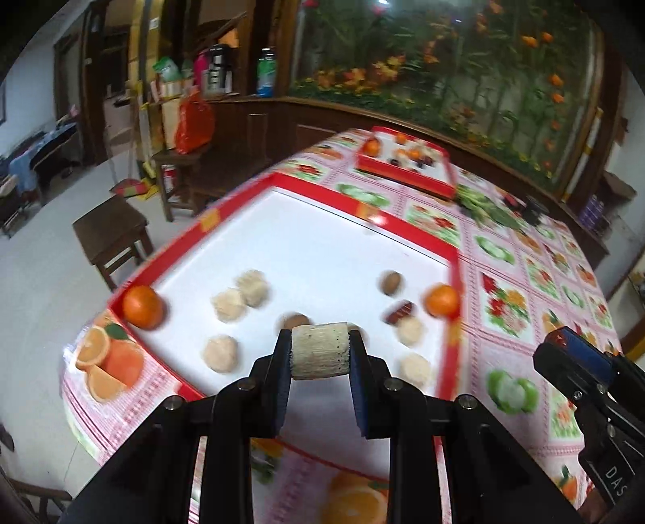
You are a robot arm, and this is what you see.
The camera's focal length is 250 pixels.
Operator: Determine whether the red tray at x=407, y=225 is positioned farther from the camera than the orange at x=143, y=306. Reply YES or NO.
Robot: YES
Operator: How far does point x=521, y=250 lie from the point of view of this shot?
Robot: 36.1cm
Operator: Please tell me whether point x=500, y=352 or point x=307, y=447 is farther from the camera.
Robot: point x=500, y=352
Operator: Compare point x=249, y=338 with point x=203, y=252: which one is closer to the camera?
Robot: point x=249, y=338
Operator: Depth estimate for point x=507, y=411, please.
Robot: 16.0cm
